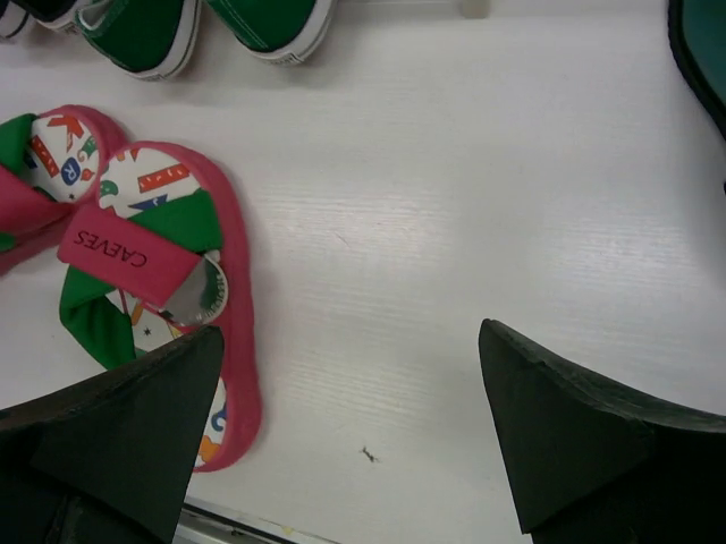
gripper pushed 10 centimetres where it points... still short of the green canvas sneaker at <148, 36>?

yes

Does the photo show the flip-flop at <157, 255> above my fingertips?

yes

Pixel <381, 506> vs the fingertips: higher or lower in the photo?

lower

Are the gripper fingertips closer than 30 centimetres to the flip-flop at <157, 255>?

yes

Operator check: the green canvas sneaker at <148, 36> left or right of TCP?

left

